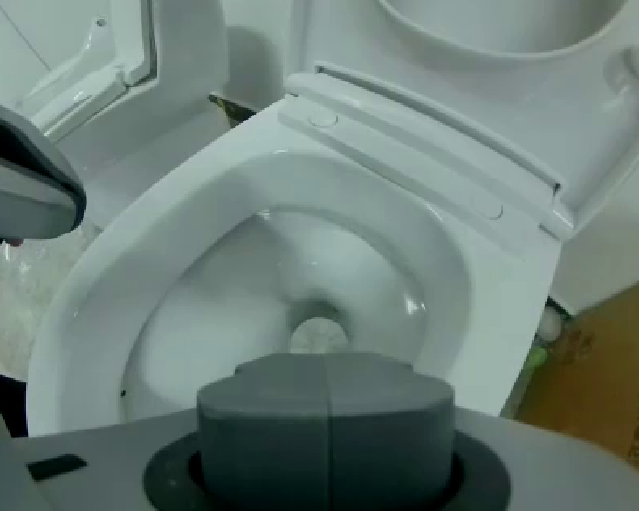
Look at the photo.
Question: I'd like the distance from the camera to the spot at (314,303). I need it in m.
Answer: 0.421 meters

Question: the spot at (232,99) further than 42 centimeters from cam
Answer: yep

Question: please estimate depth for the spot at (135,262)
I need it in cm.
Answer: 19.4 centimeters

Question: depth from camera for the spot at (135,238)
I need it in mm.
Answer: 191 millimeters

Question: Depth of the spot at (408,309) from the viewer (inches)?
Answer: 11.3 inches

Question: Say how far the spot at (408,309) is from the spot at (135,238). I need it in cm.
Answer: 30.5 centimeters

